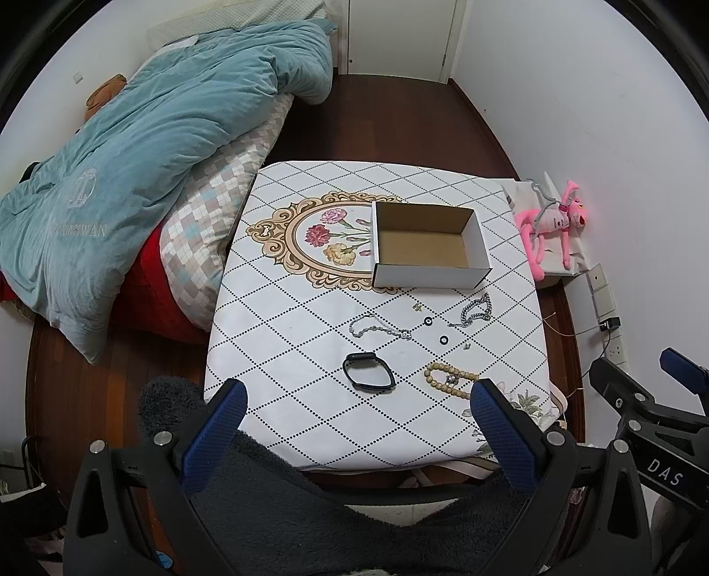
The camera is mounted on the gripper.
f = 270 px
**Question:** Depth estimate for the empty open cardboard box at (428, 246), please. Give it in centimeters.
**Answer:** approx. 45.8 centimeters

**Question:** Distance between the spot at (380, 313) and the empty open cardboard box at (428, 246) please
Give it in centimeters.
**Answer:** approx. 15.2 centimeters

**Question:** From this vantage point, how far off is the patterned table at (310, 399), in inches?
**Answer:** approx. 14.0 inches

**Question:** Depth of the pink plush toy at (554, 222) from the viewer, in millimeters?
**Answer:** approx. 745 millimeters

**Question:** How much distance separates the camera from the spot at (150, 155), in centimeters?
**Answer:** approx. 33.3 centimeters

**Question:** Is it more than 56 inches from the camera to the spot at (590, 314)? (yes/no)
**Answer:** no

